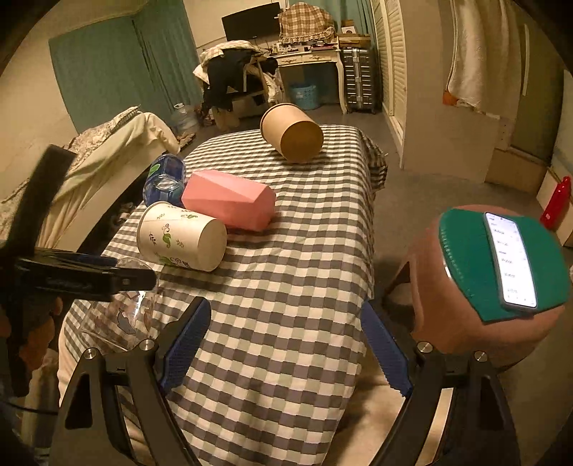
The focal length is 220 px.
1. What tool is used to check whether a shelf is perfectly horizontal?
A spirit level
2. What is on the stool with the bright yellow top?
The stool's top is green; a phone is on it.
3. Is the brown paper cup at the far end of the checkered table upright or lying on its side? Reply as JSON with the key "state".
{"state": "lying on its side"}
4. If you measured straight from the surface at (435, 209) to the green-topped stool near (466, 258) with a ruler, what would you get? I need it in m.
Approximately 0.859 metres.
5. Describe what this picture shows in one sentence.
A gripper's dark jaws reach toward a table with a black and white checkered cloth holding paper cups, a can and a pink object, with a phone on a stool to the right and a cluttered room behind.
